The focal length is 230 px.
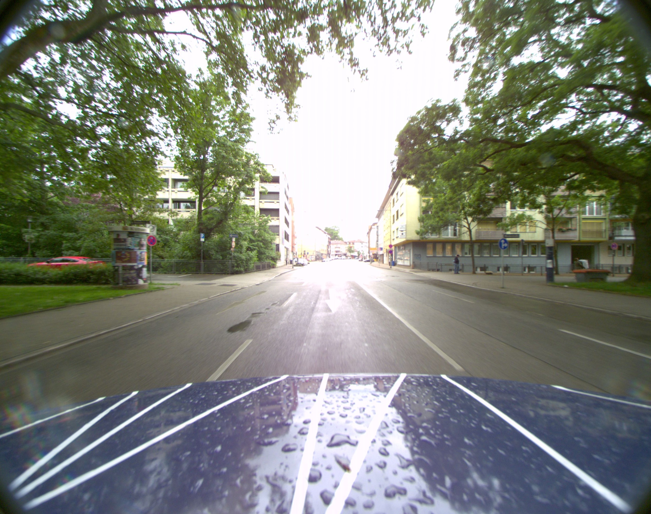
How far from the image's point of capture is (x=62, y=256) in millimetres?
21349

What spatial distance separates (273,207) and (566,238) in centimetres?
4275

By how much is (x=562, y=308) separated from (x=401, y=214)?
26.9 metres

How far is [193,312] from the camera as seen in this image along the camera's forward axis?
7364 mm

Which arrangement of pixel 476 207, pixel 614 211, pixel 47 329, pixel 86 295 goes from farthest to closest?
pixel 476 207 → pixel 614 211 → pixel 86 295 → pixel 47 329

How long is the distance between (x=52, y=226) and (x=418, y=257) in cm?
4020

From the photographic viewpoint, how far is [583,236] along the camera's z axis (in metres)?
30.0

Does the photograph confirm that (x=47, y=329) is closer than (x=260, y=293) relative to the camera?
Yes

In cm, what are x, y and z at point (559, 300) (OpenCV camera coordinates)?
(892, 157, 876)

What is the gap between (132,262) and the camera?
32.6ft

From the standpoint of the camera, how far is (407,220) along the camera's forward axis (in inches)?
1155

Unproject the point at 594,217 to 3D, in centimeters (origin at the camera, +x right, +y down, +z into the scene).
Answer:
(3480, -548, 2976)

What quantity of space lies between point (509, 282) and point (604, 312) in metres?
8.85

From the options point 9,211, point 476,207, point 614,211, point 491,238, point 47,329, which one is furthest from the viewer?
point 491,238

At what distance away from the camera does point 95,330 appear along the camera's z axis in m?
5.40

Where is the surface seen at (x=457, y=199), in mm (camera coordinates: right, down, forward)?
(9681, -4424, 16944)

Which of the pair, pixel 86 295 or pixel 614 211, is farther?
pixel 614 211

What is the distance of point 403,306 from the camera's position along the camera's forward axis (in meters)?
7.66

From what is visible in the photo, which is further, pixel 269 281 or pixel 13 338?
pixel 269 281

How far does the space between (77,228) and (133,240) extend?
15.6m

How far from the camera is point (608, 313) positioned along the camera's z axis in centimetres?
689

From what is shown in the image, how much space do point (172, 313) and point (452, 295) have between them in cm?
1088

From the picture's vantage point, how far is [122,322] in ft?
19.6
